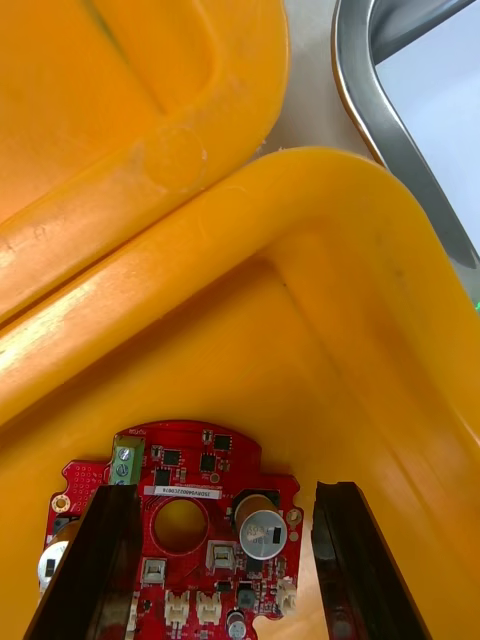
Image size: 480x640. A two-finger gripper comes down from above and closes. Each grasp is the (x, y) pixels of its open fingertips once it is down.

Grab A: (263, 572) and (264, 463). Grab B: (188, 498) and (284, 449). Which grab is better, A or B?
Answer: A

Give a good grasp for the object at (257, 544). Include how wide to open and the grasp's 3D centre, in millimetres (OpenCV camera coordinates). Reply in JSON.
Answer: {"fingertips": [[207, 542], [303, 493]], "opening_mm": 38, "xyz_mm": [9, 74, 139]}

